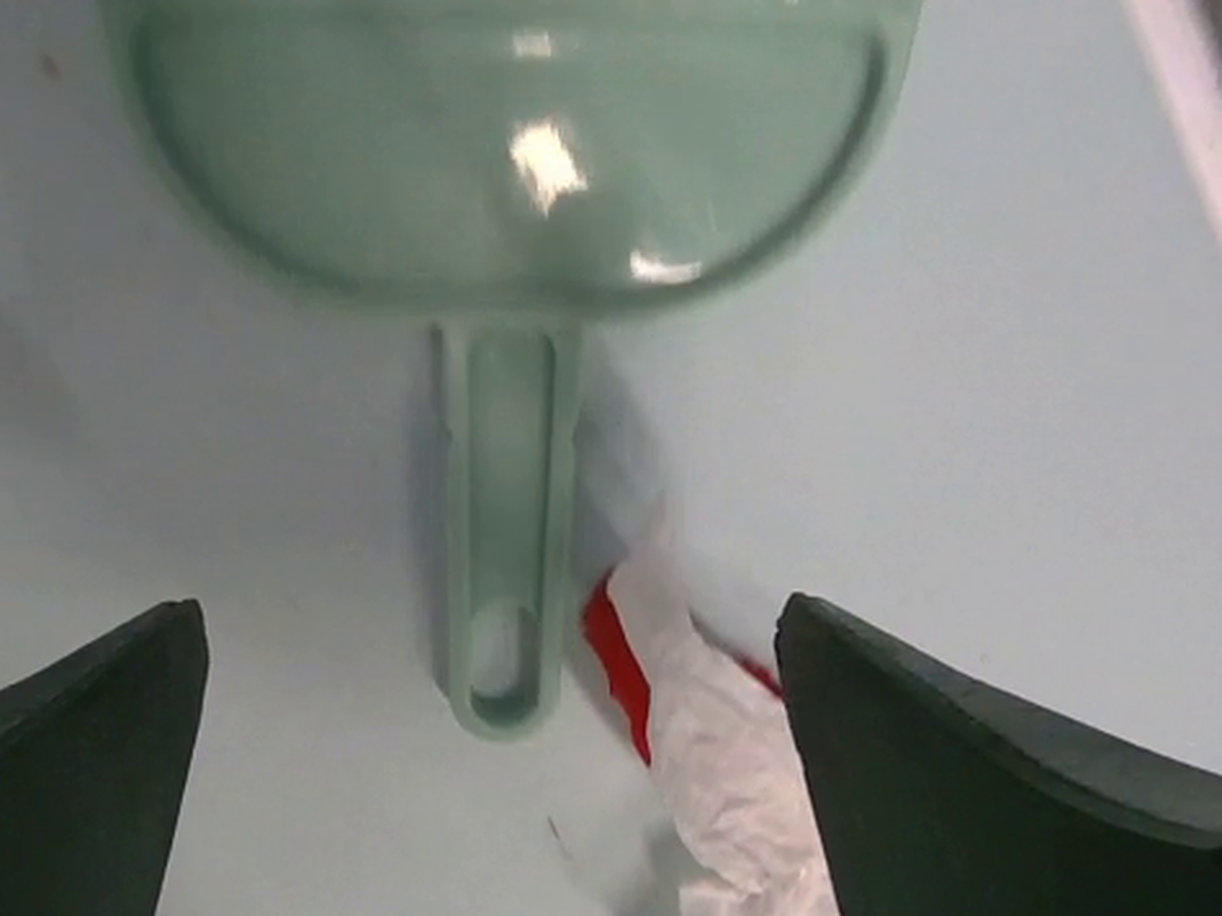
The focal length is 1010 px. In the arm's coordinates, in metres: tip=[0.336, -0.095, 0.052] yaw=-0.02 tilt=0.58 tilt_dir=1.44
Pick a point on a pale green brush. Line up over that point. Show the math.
Pale green brush: pixel (500, 111)
Where the gripper would land: (479, 541)
Offset right in the image ≈ 0.005 m
Offset up in the image ≈ 0.072 m
Image right, in the arm's axes = (cos(yaw), sin(yaw)) = (cos(-0.02), sin(-0.02)) = (1.000, -0.020)
Image up, in the arm's axes = (-sin(yaw), cos(yaw)) = (0.020, 1.000)
Move = offset right × image right + offset up × image up = 0.005 × (1.000, -0.020) + 0.072 × (0.020, 1.000) = (0.006, 0.072) m
Goal = tip + move = (0.336, -0.095) + (0.006, 0.072) = (0.342, -0.023) m
Length of the move = √(0.006² + 0.072²) = 0.072 m
Lined up before the move (within 0.02 m)? 0.072 ≥ 0.02, so no
